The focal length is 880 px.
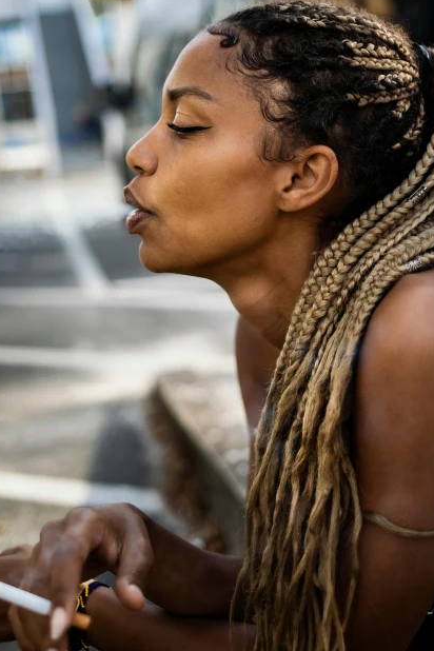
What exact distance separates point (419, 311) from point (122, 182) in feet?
42.7

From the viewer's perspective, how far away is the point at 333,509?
150cm

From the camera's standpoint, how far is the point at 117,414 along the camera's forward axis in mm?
4666

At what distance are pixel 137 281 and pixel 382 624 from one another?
6.93m

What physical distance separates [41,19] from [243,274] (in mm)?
33310

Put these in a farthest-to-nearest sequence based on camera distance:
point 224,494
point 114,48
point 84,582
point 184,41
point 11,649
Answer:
point 114,48, point 184,41, point 224,494, point 11,649, point 84,582

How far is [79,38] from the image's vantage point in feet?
109

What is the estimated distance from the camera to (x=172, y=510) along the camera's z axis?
3539 mm

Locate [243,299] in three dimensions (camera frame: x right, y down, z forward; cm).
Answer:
(6, -6, 190)

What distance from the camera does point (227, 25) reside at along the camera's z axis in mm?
1784

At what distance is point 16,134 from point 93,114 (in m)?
2.51

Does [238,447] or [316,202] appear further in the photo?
[238,447]

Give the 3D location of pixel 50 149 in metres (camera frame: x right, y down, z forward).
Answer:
(-4.63, -4.90, 24.42)

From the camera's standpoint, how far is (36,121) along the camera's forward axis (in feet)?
94.3

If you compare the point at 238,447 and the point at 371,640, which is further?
the point at 238,447

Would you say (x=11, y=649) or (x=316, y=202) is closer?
(x=316, y=202)

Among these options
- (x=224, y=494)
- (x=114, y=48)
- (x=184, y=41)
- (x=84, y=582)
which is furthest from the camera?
(x=114, y=48)

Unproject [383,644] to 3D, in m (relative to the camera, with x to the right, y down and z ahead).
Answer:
(0.28, 0.53, 1.50)

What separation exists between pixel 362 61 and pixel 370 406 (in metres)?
0.67

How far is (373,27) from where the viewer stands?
5.71ft

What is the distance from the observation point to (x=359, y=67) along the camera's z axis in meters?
1.68

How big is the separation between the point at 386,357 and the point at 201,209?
0.51 m

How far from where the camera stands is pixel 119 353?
5.81m
